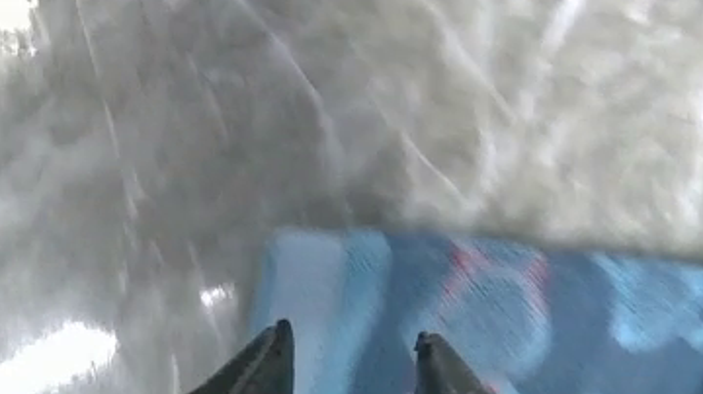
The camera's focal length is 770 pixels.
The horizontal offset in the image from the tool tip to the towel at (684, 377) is 9.4 cm right.
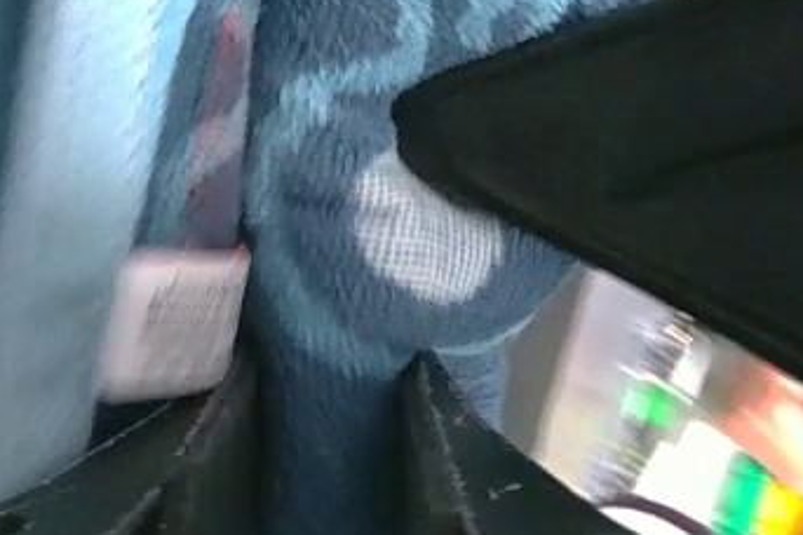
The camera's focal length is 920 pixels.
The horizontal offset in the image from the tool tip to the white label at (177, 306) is 1.8 cm left.
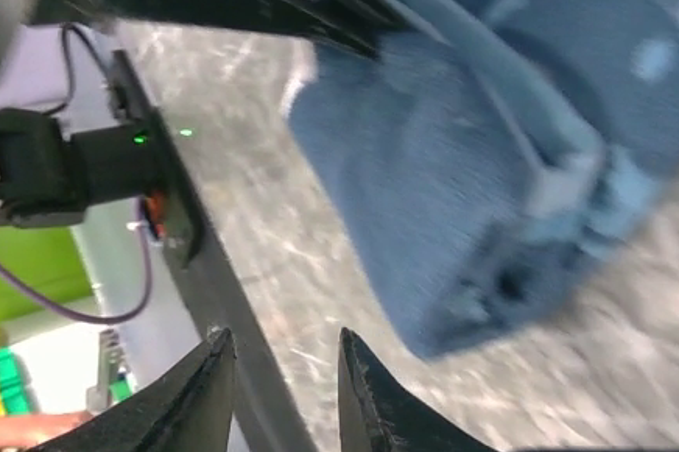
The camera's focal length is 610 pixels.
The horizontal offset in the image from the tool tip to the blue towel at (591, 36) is 8.1 cm right.
